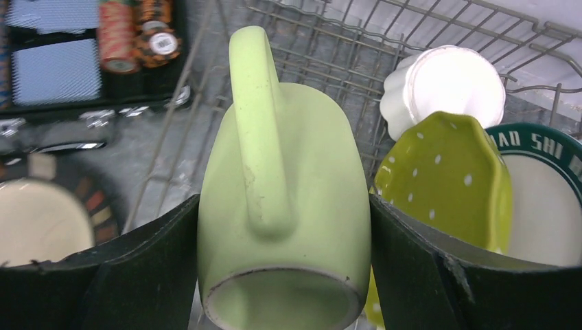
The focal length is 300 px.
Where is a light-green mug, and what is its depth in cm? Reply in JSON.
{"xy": [285, 172], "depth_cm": 9.5}
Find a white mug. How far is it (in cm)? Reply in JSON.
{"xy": [446, 85], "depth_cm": 33.0}
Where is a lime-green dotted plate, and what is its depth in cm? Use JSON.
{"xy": [446, 172], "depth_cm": 24.6}
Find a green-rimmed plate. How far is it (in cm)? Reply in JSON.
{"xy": [541, 199], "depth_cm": 22.7}
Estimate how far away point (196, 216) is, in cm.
12.2
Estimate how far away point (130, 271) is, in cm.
7.2
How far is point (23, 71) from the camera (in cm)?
33.5
